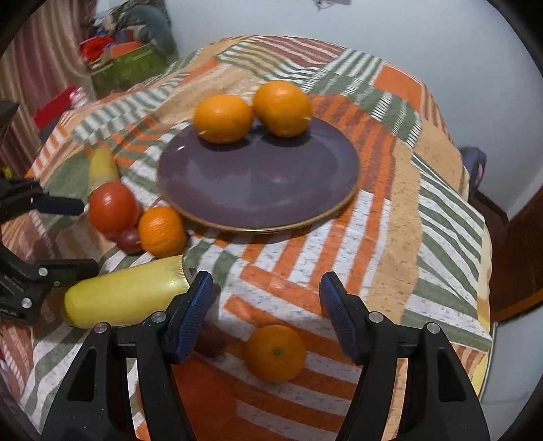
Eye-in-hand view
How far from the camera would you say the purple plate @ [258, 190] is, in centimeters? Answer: About 17.2 cm.
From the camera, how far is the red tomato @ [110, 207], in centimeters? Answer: About 12.9 cm.
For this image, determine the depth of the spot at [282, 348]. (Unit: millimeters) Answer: About 93 mm.
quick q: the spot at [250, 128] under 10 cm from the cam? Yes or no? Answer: No.
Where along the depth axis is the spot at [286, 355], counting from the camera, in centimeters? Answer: About 9.2 cm.
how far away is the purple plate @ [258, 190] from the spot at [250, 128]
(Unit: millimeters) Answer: About 80 mm.
